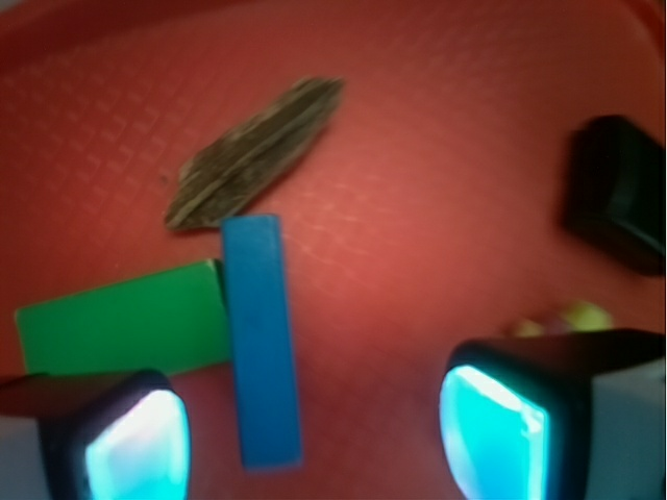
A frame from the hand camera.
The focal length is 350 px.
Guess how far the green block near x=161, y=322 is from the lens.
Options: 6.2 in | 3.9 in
3.9 in

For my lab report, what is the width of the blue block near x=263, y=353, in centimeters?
1.4 cm

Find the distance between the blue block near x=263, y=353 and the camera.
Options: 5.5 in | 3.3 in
3.3 in

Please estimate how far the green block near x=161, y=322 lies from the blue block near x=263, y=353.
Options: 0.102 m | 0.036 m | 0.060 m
0.036 m

